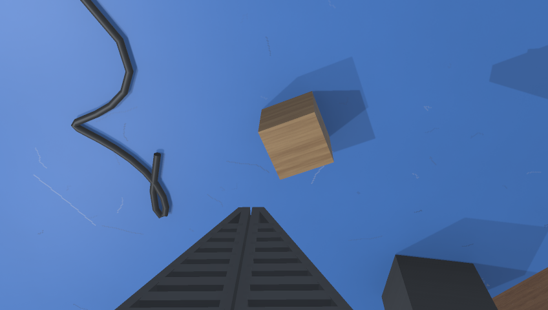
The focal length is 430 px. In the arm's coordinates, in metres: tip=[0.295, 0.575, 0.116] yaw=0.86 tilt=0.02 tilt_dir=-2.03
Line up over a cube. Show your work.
Cube: at (295, 135)
Where the gripper would land: (270, 80)
Error right in the image ≈ 0.013 m
Error up in the image ≈ -0.019 m
Image right, in the arm's axes = (cos(yaw), sin(yaw)) = (cos(0.86), sin(0.86)) = (0.652, 0.758)
Image up, in the arm's axes = (-sin(yaw), cos(yaw)) = (-0.758, 0.652)
Move = error right * image right + error up * image up = 0.013 * (0.652, 0.758) + (-0.019) * (-0.758, 0.652) = (0.023, -0.003) m
Goal = tip + move = (0.295, 0.575) + (0.023, -0.003) = (0.318, 0.572) m
Length of the move = sqrt(0.023^2 + (-0.003)^2) = 0.023 m
Already lined up (within 0.02 m)? 0.023 >= 0.02, so no
